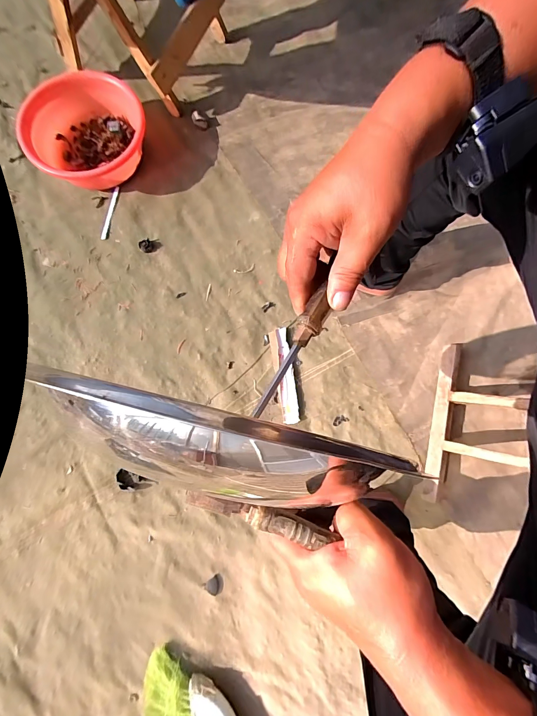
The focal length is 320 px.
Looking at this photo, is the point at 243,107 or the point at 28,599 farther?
the point at 243,107

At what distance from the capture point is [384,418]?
676mm

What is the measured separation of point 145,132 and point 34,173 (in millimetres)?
271

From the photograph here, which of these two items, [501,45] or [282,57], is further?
[282,57]

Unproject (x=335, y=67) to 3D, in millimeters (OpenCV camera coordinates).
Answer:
(176, -762, 833)

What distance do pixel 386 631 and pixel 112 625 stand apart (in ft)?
2.100

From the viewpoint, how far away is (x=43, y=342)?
27.29 inches

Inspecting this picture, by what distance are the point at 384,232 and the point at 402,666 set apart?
0.270 m

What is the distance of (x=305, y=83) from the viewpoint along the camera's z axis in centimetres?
80.7

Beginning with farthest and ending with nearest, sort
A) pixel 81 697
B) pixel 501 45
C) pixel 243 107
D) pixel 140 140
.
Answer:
1. pixel 243 107
2. pixel 140 140
3. pixel 81 697
4. pixel 501 45

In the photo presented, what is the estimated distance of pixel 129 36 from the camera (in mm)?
654

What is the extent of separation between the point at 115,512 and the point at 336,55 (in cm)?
124.5

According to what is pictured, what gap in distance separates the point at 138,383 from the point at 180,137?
61.1 cm

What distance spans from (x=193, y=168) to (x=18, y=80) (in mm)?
491

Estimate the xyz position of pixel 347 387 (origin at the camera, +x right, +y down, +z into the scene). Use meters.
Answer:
(0.170, 0.063, 0.682)

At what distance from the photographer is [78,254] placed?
28.30 inches

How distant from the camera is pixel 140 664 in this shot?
58.6 centimetres

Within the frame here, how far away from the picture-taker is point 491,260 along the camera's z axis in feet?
2.415

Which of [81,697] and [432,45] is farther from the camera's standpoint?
[81,697]

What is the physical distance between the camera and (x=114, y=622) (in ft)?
1.964

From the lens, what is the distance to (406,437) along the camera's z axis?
0.662 m

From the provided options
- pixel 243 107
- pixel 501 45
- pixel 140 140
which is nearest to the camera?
pixel 501 45

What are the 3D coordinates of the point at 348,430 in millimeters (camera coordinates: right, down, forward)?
(171, 154, 675)
